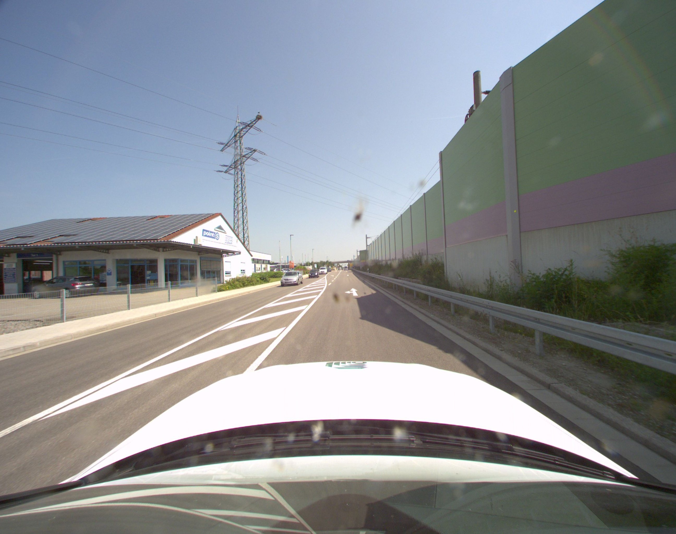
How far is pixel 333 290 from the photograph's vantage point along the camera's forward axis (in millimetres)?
17127

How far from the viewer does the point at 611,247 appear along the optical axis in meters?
5.23

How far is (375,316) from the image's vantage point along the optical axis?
7869 mm

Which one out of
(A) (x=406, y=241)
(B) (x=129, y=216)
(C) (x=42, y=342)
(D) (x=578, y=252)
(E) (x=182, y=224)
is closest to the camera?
(D) (x=578, y=252)

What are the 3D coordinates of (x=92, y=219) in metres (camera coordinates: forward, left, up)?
(31.59, 31.20, 5.72)

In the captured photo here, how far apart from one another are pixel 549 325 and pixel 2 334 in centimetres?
1300

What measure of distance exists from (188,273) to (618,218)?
2874 centimetres

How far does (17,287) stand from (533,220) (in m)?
35.6

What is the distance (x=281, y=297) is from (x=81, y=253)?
20100 mm

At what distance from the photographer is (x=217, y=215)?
30884 mm

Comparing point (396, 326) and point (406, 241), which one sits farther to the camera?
point (406, 241)

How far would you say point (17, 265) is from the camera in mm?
21207

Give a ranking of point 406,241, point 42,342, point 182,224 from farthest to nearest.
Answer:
point 182,224
point 406,241
point 42,342

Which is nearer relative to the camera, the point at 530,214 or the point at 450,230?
the point at 530,214

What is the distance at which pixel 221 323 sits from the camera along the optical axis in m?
7.56

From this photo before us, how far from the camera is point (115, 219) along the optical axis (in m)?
29.9

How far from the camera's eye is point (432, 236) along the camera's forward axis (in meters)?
17.6

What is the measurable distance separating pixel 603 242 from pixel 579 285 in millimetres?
1672

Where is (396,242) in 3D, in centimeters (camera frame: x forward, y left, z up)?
(2919, -624, 258)

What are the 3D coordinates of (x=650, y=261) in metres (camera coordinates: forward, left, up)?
(4.36, -5.30, 0.07)

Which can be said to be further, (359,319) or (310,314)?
(310,314)

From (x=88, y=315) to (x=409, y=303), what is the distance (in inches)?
509

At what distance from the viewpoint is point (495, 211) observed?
7.90 meters
